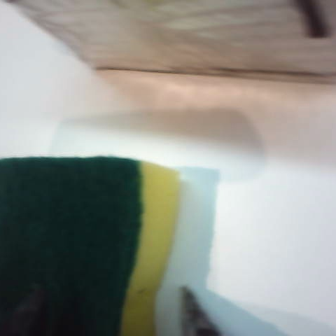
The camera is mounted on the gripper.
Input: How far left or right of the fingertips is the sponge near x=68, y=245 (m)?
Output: 0.015 m to the left
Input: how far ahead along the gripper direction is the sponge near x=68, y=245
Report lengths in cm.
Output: About 0.7 cm
